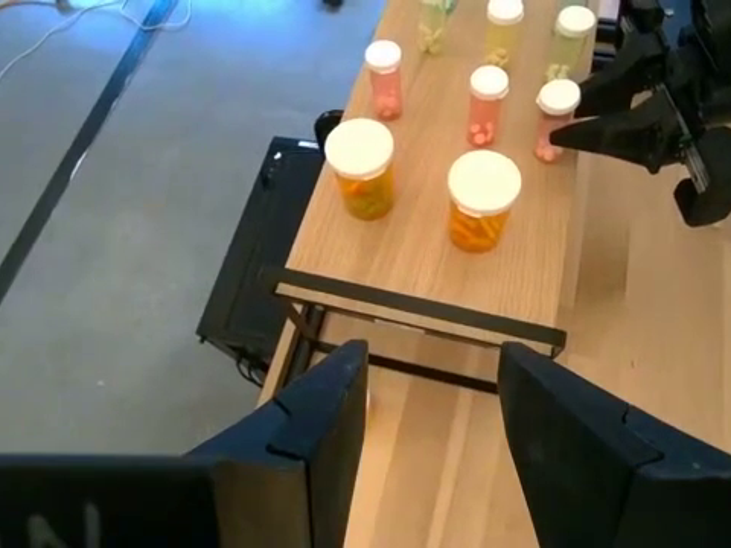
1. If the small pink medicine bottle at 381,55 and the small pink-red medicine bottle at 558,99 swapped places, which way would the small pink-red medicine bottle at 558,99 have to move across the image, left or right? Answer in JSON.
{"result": "left"}
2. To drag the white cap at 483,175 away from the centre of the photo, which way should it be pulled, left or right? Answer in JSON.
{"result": "right"}
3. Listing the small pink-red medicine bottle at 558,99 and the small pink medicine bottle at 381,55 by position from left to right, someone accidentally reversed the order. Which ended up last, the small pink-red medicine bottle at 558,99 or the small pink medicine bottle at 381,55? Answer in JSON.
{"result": "the small pink medicine bottle"}
